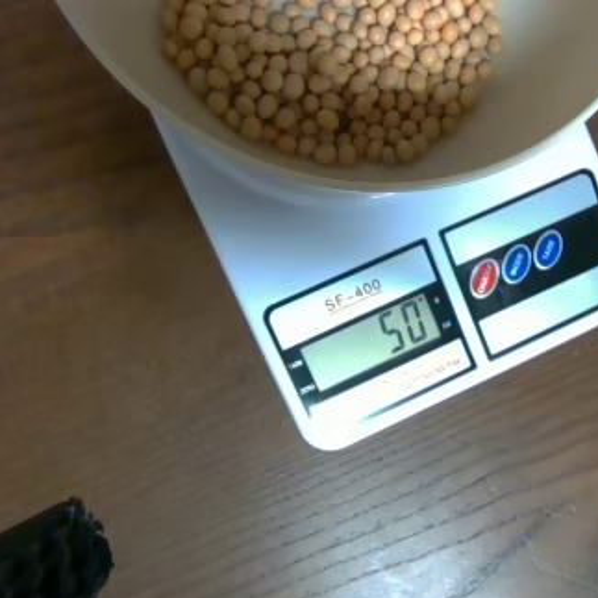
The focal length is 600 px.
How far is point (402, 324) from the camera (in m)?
0.233
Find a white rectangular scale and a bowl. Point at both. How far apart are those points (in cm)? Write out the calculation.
White rectangular scale: at (406, 289), depth ≈ 23.1 cm
Bowl: at (574, 39), depth ≈ 18.3 cm
Offset in the image plane ≈ 8.9 cm
Depth offset = 23.1 - 18.3 = 4.8 cm
Straight-line distance = √(offset in the image plane² + depth offset²) = √(8.9² + 4.8²) = 10.1 cm
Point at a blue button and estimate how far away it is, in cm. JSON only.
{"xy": [550, 247], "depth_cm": 24.0}
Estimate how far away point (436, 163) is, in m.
0.190
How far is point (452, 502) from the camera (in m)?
0.256
